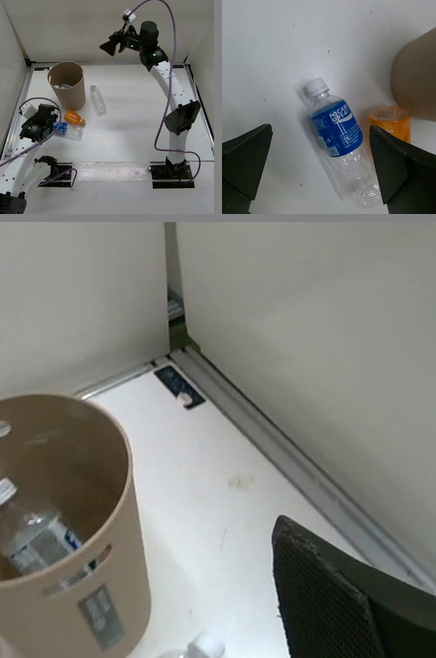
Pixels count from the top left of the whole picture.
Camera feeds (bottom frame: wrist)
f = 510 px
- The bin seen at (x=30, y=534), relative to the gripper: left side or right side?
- left
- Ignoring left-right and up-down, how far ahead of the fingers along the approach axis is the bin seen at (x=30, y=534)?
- approximately 176 millimeters
